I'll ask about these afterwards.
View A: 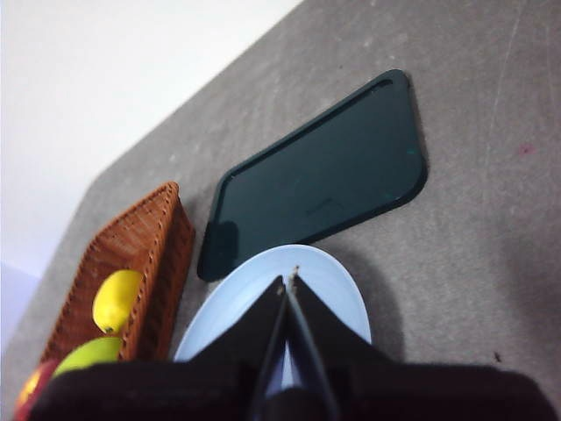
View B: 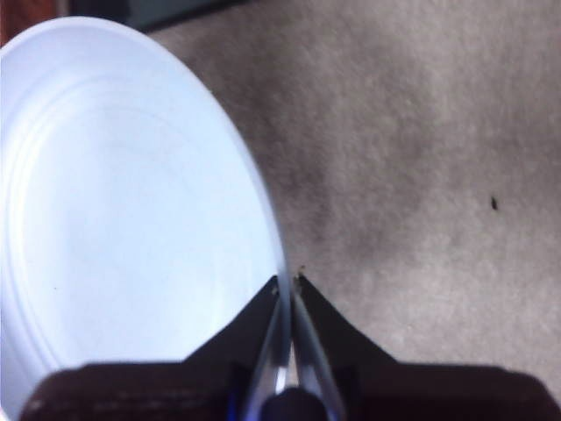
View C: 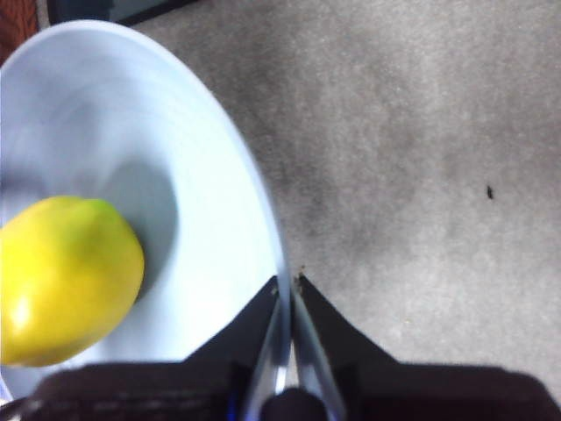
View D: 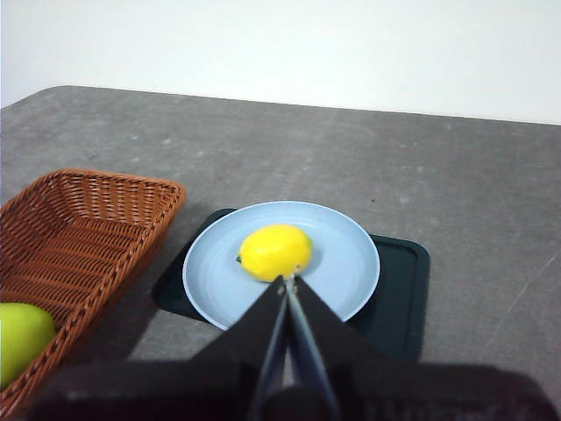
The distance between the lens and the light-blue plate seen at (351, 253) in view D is 425 mm.
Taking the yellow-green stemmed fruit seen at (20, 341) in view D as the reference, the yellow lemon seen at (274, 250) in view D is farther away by 80 mm.
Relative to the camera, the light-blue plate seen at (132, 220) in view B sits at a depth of 181 mm.
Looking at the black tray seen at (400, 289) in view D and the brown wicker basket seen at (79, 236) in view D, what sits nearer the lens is the black tray.
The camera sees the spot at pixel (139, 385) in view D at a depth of 54 mm.
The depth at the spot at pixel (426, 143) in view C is 173 mm.
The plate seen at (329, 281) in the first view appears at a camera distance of 285 mm.
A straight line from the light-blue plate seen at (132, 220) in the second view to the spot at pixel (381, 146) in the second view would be 122 mm long.
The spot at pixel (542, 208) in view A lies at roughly 229 mm from the camera.
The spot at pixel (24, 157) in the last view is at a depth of 661 mm.
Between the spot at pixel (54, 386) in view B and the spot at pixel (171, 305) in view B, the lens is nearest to the spot at pixel (54, 386) in view B.
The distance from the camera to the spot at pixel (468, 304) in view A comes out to 229 mm.
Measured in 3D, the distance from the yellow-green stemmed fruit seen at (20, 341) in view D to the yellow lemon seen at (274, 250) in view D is 213 mm.
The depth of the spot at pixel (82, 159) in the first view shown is 1004 mm.
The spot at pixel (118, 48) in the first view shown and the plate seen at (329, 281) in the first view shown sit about 707 mm from each other.
